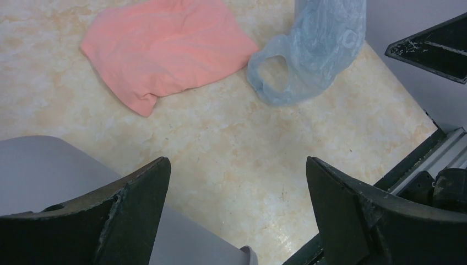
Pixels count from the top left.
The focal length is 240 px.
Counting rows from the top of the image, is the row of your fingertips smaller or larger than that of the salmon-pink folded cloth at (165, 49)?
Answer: larger
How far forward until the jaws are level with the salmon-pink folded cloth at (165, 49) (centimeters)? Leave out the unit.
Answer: 36.0
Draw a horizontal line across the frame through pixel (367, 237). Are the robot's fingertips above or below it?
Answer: above
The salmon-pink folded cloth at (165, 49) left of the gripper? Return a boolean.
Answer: true
